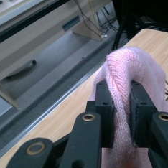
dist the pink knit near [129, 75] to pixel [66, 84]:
144 centimetres
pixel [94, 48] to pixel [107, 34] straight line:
28 centimetres
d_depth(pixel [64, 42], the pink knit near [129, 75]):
199 centimetres
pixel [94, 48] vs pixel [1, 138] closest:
Pixel [1, 138]
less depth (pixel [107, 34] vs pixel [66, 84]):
Pixel [66, 84]
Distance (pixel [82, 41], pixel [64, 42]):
28 centimetres
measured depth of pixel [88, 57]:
170 centimetres
